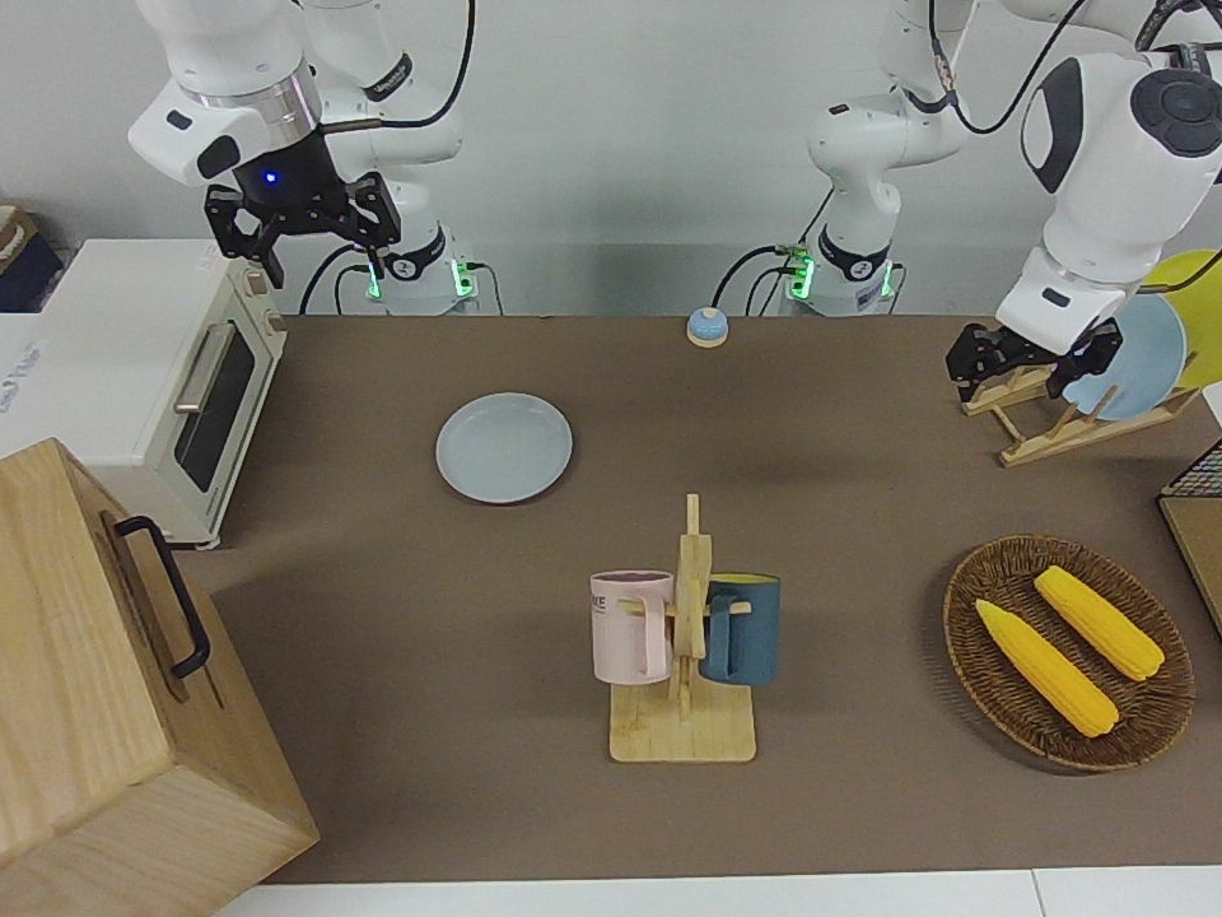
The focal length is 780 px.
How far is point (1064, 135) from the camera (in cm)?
60.3
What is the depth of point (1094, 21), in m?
0.730
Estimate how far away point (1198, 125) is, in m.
0.527
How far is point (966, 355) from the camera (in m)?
0.762
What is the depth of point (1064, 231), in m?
0.627
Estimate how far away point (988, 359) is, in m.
0.779
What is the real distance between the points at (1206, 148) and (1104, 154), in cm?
6.2
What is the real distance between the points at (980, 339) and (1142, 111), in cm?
24.3
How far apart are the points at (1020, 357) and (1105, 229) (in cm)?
18.1
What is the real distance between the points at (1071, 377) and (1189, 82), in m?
0.311
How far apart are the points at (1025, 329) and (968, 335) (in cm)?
11.3
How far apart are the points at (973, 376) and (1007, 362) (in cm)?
3.8
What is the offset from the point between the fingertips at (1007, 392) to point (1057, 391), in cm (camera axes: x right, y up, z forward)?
4.2, 0.0, -2.1
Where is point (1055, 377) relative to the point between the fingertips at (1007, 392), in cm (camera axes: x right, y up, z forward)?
4.2, 1.4, -1.8
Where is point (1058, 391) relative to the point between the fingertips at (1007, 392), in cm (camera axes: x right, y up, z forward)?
4.4, 0.0, -2.1
